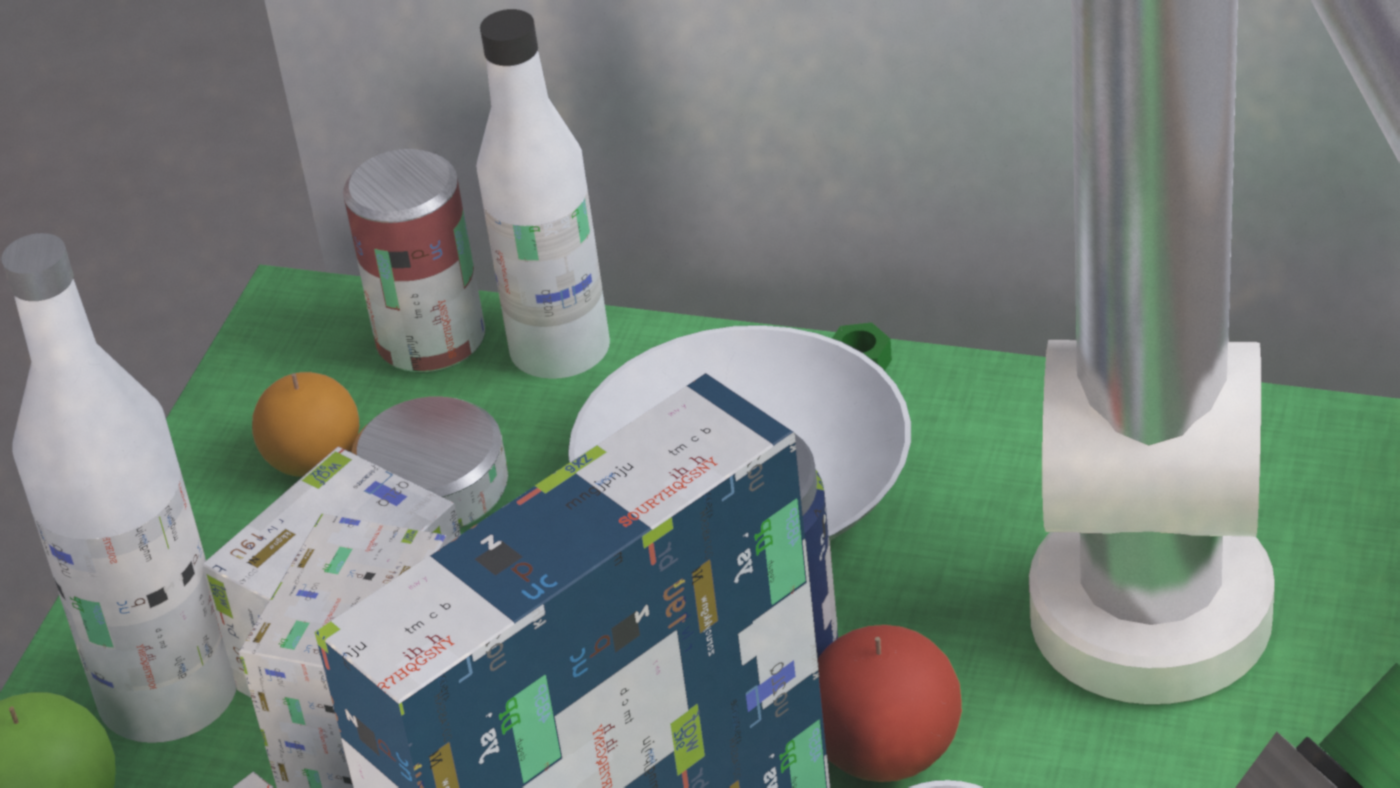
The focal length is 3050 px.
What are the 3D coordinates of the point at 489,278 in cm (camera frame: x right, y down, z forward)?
(-13.7, -7.5, 199.0)

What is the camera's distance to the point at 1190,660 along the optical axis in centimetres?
153.3

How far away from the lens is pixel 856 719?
4.886 feet

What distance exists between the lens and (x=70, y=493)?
1.48 m

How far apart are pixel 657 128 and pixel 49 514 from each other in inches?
20.39

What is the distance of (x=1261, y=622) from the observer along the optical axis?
1.55 metres

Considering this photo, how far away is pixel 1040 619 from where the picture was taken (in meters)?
1.57

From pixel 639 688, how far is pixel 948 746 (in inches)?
10.56

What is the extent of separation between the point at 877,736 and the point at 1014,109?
45.1cm

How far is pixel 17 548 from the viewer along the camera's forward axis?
9.331ft

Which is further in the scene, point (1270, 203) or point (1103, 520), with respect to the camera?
point (1270, 203)

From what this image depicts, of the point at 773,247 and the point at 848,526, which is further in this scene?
the point at 773,247

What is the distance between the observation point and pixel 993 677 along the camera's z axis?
1580 mm

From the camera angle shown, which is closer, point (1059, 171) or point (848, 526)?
point (848, 526)

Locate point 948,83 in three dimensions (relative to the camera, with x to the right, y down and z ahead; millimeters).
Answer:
(145, -181, 1777)

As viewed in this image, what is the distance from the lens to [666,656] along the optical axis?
130.2 centimetres

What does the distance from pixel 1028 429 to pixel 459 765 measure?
572mm
